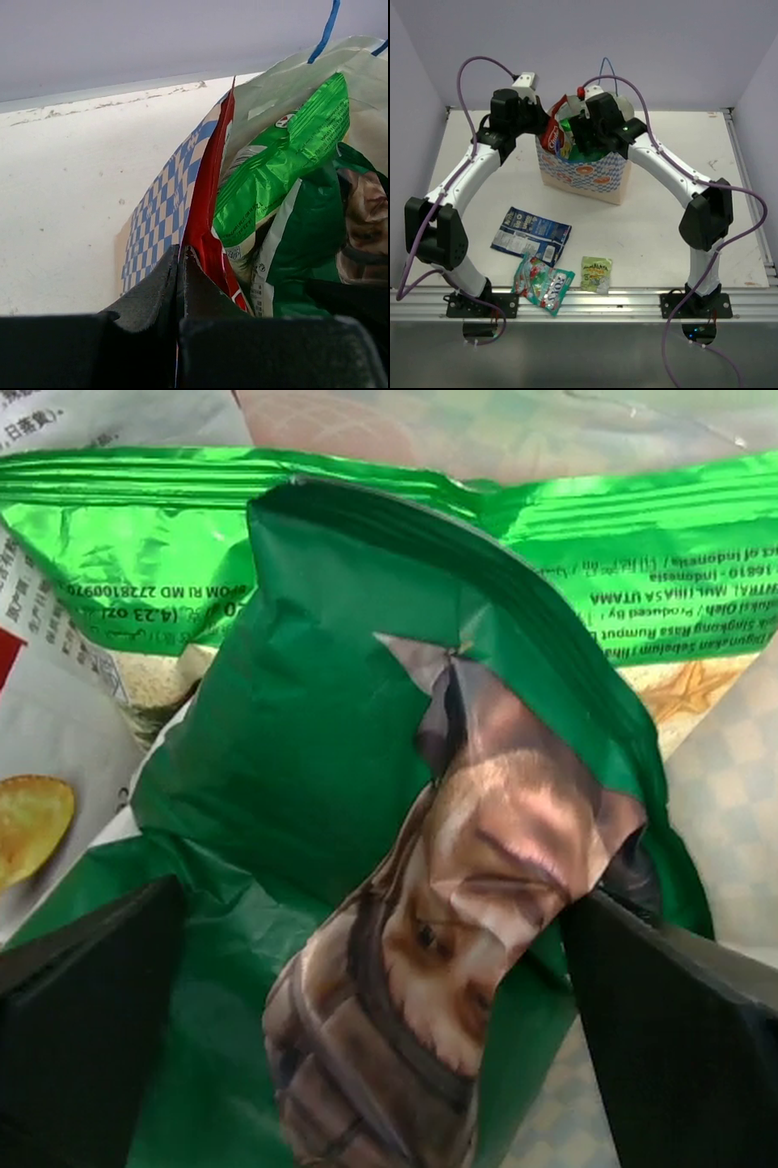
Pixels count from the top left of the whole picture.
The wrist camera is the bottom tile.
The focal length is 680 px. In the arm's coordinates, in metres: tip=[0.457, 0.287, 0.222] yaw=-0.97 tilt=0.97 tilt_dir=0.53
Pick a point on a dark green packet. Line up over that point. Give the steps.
Dark green packet: at (311, 767)
Where the gripper would land: (369, 892)
Gap right in the picture ≈ -0.013 m
Gap up in the picture ≈ 0.025 m
Picture right, in the arm's axes = (cos(yaw), sin(yaw)) = (cos(-0.97), sin(-0.97)) = (0.565, -0.825)
Picture up, in the arm's axes = (-sin(yaw), cos(yaw)) = (0.825, 0.565)
Move = gap right × picture right + gap up × picture up = -0.013 × (0.565, -0.825) + 0.025 × (0.825, 0.565) = (0.013, 0.025) m
Target = tip + move = (0.457, 0.287) + (0.013, 0.025) = (0.470, 0.312) m
Length of the move = √(0.013² + 0.025²) = 0.028 m
Lined up before moving (within 0.02 m)? 0.028 ≥ 0.02, so no
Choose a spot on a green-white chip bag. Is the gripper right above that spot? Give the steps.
Green-white chip bag: at (157, 545)
Where the gripper would land: (369, 892)
Gap right in the picture ≈ -0.045 m
Gap up in the picture ≈ 0.071 m
Picture right, in the arm's axes = (cos(yaw), sin(yaw)) = (cos(-0.97), sin(-0.97)) = (0.565, -0.825)
Picture up, in the arm's axes = (-sin(yaw), cos(yaw)) = (0.825, 0.565)
Move = gap right × picture right + gap up × picture up = -0.045 × (0.565, -0.825) + 0.071 × (0.825, 0.565) = (0.033, 0.077) m
Target = tip + move = (0.457, 0.287) + (0.033, 0.077) = (0.490, 0.364) m
Length of the move = √(0.033² + 0.077²) = 0.084 m
Lined up (within 0.02 m)? 0.084 ≥ 0.02, so no
